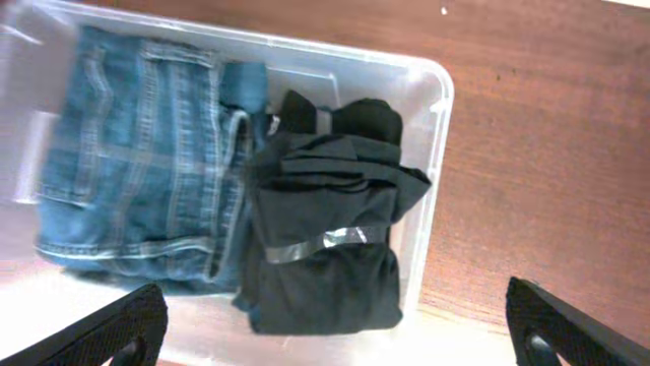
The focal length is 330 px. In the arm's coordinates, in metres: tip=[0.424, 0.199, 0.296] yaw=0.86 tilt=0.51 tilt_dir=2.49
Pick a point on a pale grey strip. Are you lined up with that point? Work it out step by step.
Pale grey strip: pixel (330, 239)
Spot straight below the gripper: (330, 244)
Gap right in the picture ~ 0.000 m
Gap up in the picture ~ 0.004 m
Picture right, in the arm's axes = (cos(yaw), sin(yaw)) = (cos(0.86), sin(0.86)) = (0.652, 0.758)
Picture up, in the arm's axes = (-sin(yaw), cos(yaw)) = (-0.758, 0.652)
Move = gap right * picture right + gap up * picture up = 0.000 * (0.652, 0.758) + 0.004 * (-0.758, 0.652) = (-0.003, 0.003) m
Target = tip + move = (0.424, 0.199) + (-0.003, 0.003) = (0.421, 0.202) m
Distance to move = sqrt((-0.003)**2 + 0.003**2) = 0.004 m
Lined up (within 0.02 m)? 0.004 < 0.02, so yes
